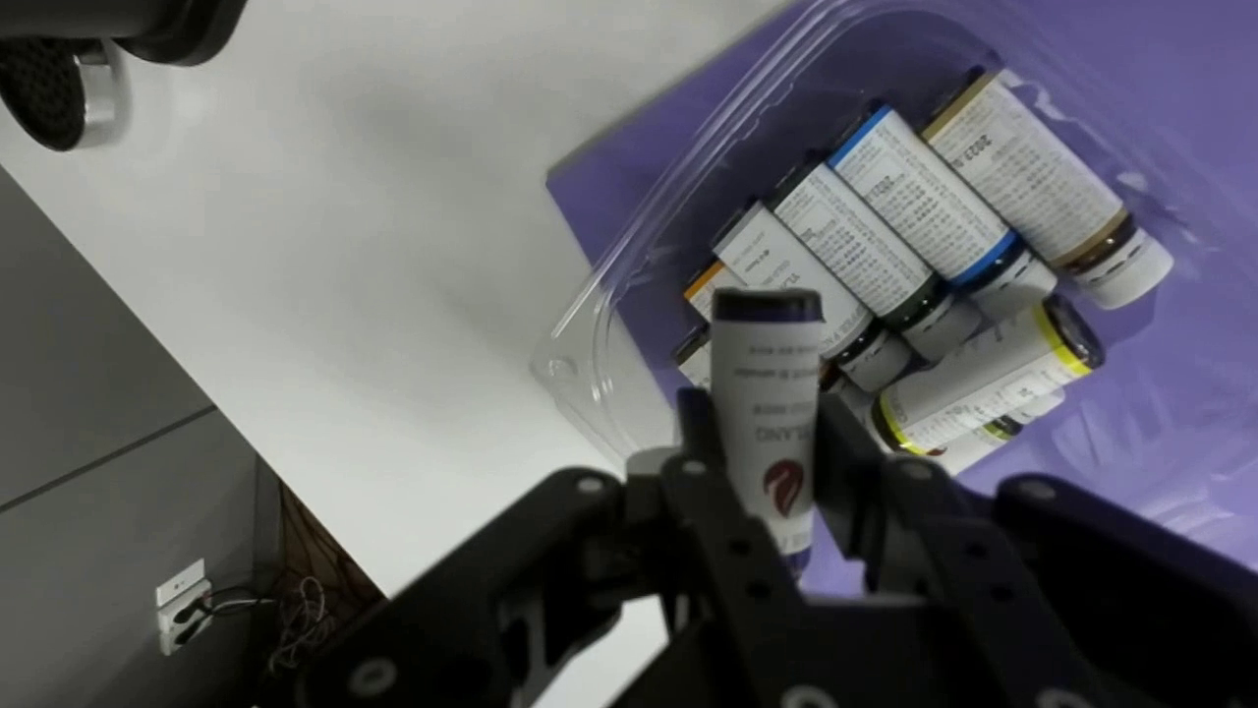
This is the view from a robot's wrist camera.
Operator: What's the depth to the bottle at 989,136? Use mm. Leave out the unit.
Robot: 202
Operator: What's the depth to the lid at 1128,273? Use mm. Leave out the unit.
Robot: 201
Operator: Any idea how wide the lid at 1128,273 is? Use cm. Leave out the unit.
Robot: 1.5
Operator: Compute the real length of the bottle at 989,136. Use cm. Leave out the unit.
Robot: 7.5
